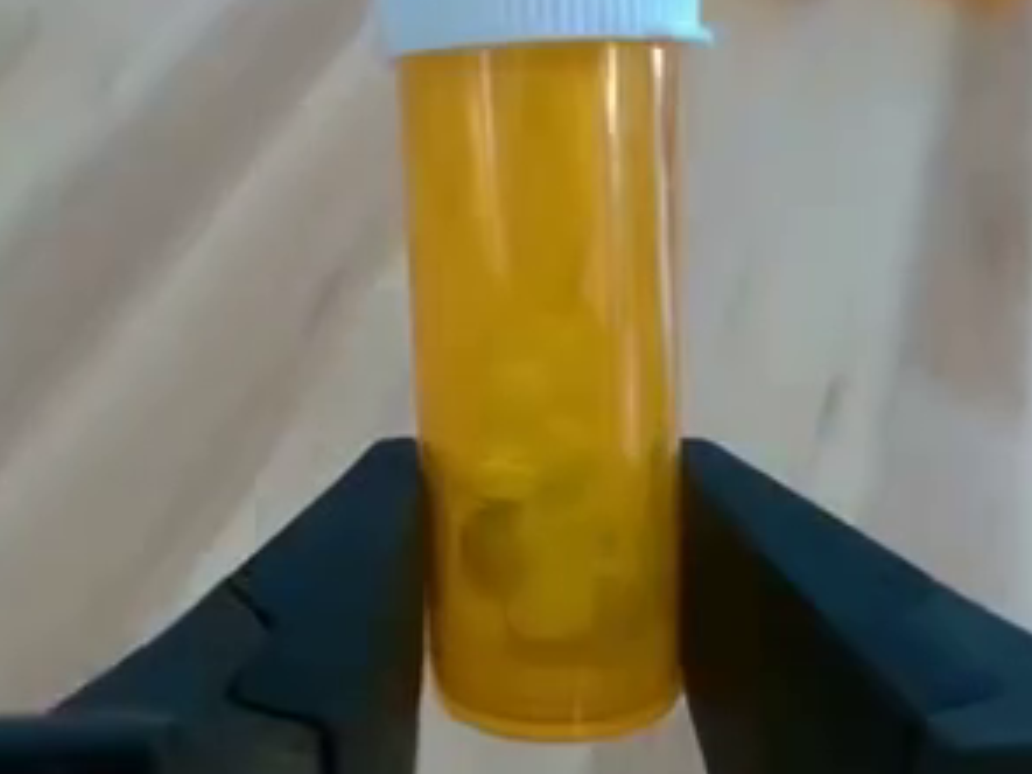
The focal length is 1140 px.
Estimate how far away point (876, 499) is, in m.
0.286
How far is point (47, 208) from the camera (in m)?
0.278
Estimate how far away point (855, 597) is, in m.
0.072
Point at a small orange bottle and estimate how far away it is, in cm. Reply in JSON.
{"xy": [536, 36], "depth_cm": 8.9}
